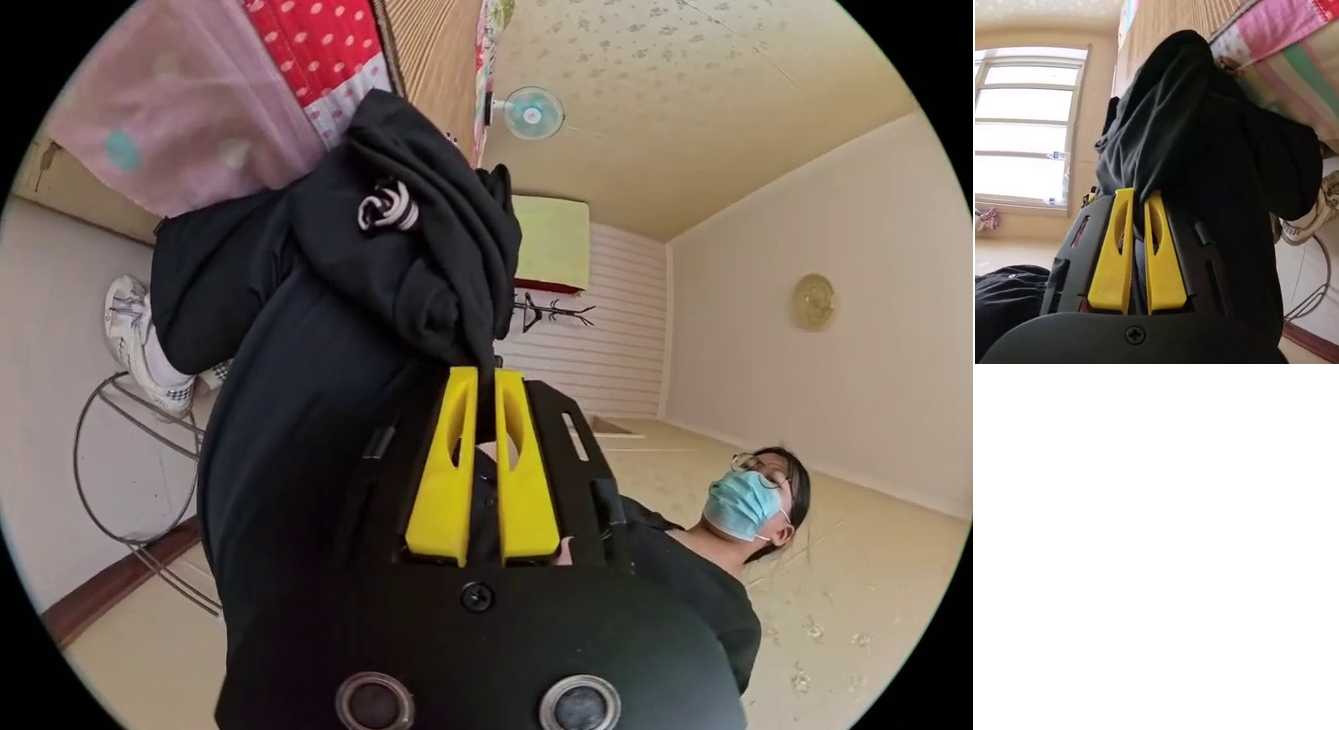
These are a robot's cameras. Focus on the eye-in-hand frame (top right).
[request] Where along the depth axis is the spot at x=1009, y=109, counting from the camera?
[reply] 166 cm.
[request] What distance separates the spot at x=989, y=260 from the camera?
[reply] 93 cm.
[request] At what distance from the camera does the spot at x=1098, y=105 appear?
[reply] 184 cm.
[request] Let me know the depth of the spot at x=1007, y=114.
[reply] 165 cm.
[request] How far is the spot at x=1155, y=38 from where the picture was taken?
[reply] 52 cm.
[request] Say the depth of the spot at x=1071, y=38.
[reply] 175 cm.
